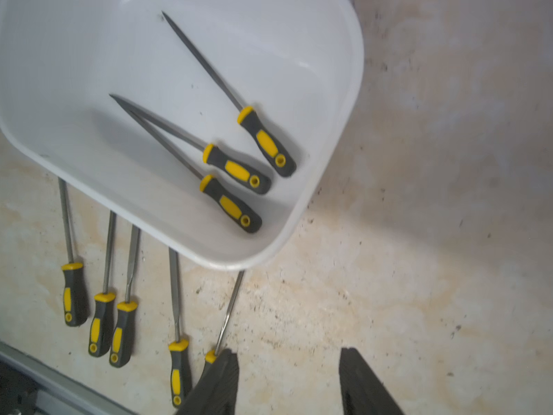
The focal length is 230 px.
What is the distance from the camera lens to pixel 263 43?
0.619 feet

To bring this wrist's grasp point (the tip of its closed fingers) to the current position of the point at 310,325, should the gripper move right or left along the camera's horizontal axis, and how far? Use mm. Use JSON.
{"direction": "right", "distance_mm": 23}

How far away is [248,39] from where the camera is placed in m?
0.193

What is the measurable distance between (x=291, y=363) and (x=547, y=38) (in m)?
0.288

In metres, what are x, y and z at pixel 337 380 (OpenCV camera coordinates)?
(0.053, 0.139, 0.192)

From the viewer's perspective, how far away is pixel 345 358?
83 millimetres

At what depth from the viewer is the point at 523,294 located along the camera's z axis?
0.153 m

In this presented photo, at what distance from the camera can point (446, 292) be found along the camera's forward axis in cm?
16.6

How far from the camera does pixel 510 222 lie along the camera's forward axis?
6.02 inches

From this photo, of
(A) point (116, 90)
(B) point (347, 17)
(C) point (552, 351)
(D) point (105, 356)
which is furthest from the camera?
(D) point (105, 356)

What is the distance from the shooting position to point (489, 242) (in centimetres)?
15.7

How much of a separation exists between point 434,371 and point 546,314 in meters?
0.086

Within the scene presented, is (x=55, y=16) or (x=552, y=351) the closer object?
(x=552, y=351)

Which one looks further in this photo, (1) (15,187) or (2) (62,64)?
(1) (15,187)

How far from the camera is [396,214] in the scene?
173 mm

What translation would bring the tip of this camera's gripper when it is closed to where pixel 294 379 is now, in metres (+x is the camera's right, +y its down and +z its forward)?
(0.010, 0.090, 0.110)

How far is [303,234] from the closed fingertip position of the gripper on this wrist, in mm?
107

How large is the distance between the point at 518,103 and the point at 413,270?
127 mm

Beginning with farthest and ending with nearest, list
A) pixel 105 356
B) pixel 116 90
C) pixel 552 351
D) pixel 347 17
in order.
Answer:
pixel 105 356 > pixel 116 90 > pixel 552 351 > pixel 347 17

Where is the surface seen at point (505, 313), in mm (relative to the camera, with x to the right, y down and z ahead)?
(167, 71, 156)

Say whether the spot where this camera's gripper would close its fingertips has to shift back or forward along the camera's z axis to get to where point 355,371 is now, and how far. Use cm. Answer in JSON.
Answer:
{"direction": "back", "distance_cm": 2.0}

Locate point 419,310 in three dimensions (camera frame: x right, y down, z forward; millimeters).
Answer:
(112, 74, 172)

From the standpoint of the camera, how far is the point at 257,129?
18.4cm

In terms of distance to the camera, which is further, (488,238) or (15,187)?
(15,187)

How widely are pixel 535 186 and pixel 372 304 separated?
0.136 m

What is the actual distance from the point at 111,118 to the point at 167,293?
16.7cm

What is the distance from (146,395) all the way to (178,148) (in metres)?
0.242
